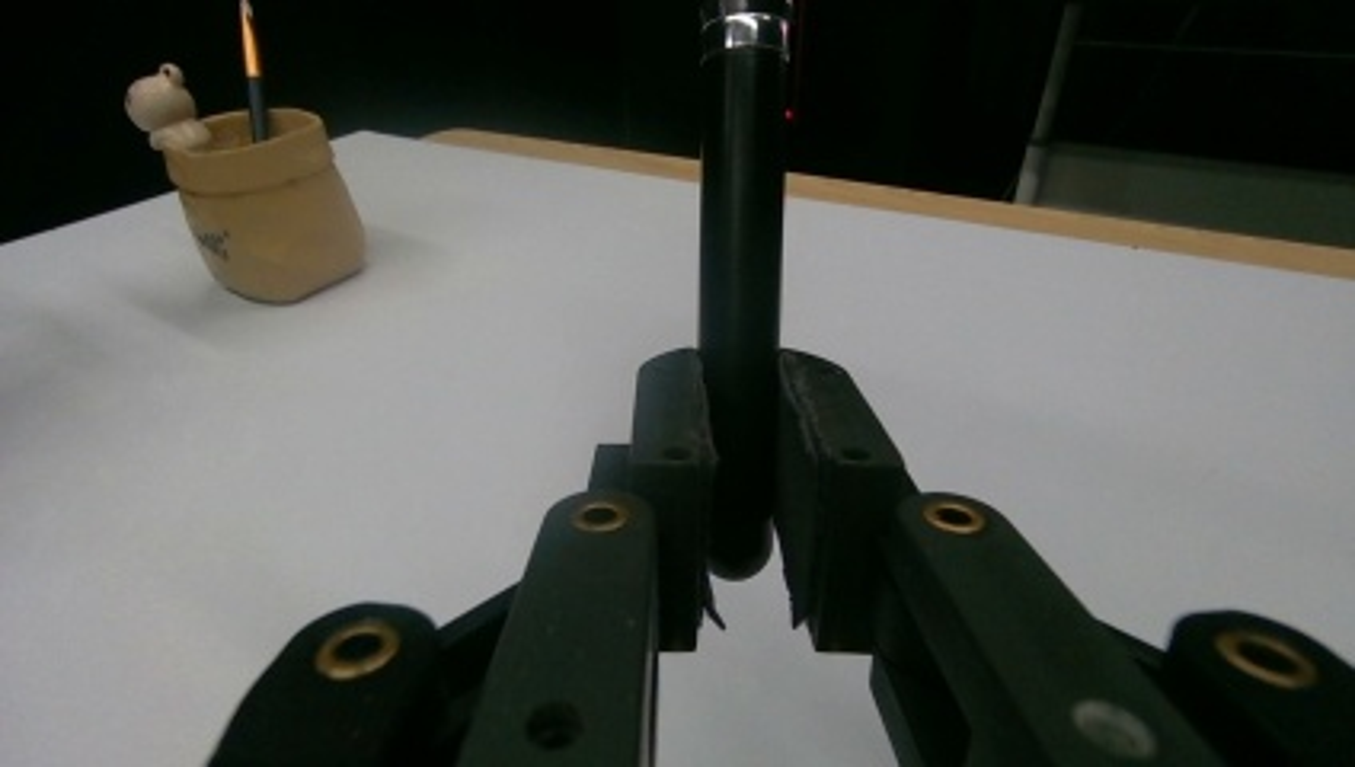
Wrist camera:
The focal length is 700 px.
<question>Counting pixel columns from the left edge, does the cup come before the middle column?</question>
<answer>Yes</answer>
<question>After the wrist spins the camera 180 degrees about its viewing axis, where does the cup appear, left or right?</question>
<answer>Right</answer>
